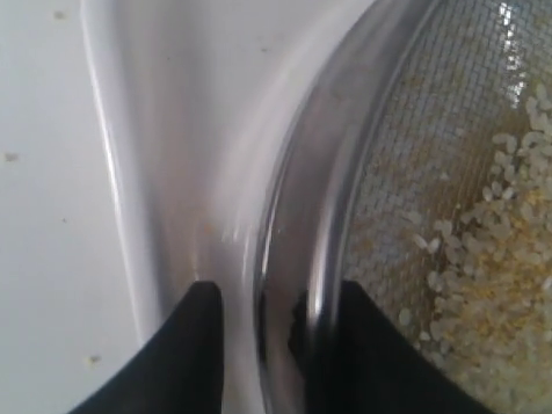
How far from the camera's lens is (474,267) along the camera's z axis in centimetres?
15.5

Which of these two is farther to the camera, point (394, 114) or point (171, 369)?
point (394, 114)

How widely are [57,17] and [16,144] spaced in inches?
1.18

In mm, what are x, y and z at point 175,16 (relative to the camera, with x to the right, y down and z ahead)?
(-24, -46, 134)

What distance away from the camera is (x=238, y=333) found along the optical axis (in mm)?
135

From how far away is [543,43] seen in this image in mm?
154

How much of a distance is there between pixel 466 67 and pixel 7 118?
0.11 metres

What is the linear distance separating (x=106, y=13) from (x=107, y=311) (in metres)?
0.07

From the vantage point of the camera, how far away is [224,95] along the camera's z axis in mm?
137

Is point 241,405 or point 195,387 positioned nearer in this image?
point 195,387

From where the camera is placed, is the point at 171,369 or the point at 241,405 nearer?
the point at 171,369

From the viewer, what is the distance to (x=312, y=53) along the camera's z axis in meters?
0.14

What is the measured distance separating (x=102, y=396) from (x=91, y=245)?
2.61 inches

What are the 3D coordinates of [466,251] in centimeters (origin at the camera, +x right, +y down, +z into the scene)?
(5.1, 1.2, 15.4)

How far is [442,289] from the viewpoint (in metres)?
0.15

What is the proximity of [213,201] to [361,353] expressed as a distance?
0.06 meters

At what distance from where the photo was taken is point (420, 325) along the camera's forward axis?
152 mm

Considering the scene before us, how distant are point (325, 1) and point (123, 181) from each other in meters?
0.07

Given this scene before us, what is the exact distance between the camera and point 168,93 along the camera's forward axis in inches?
5.17

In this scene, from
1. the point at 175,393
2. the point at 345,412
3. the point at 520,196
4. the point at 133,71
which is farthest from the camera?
the point at 520,196

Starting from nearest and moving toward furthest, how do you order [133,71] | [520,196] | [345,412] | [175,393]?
[175,393] → [345,412] → [133,71] → [520,196]

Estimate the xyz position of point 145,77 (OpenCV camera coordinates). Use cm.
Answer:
(-3.0, -3.0, 12.9)

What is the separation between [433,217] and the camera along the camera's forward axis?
15.0 cm
